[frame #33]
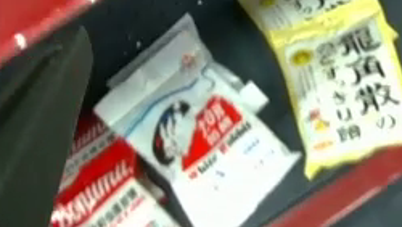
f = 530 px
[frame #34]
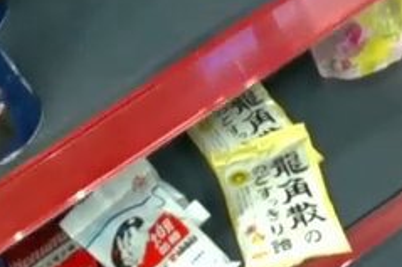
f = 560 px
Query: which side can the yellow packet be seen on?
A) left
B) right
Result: B)
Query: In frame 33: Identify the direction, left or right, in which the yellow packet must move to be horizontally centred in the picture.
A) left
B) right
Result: A)
